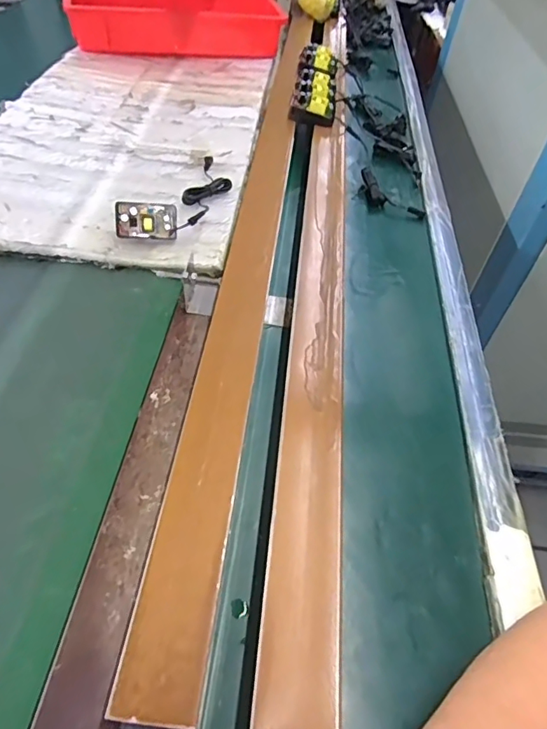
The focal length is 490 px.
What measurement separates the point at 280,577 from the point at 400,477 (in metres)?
0.171

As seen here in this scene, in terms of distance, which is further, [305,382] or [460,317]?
[460,317]

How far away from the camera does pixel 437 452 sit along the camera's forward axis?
0.460 metres

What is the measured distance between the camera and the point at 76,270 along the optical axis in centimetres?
59.4

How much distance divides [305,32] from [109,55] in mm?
456

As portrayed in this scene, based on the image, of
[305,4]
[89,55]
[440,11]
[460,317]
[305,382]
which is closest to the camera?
[305,382]

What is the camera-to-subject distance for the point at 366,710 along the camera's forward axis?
0.321 m

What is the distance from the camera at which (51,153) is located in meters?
0.728

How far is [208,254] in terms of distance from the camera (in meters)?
0.599

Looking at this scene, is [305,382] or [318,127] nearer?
[305,382]

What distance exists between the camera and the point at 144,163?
2.447ft

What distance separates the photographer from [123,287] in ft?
1.905

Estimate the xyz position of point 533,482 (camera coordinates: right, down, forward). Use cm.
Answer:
(70.3, 31.8, 133.2)

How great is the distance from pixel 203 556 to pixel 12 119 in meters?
0.774

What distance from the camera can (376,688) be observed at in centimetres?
32.9

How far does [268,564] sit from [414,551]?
0.451 feet

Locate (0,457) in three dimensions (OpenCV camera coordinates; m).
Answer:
(-0.227, 0.078, 0.411)

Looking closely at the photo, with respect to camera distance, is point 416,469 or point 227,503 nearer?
point 227,503

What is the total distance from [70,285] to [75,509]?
292 millimetres

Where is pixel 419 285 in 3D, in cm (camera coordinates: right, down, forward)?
(18.6, -10.1, 63.0)

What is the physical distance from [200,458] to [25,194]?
49.8 cm

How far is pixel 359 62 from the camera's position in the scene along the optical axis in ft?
3.783

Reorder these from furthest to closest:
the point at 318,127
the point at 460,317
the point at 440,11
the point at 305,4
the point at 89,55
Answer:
the point at 440,11 > the point at 305,4 > the point at 89,55 > the point at 318,127 > the point at 460,317
